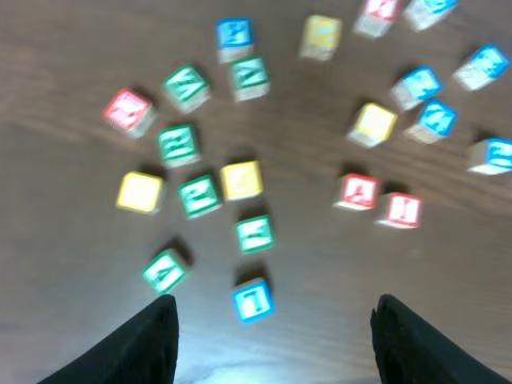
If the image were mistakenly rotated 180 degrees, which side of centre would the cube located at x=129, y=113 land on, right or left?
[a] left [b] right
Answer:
[b]
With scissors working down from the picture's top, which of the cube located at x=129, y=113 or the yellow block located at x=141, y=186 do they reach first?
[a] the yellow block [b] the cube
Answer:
[b]
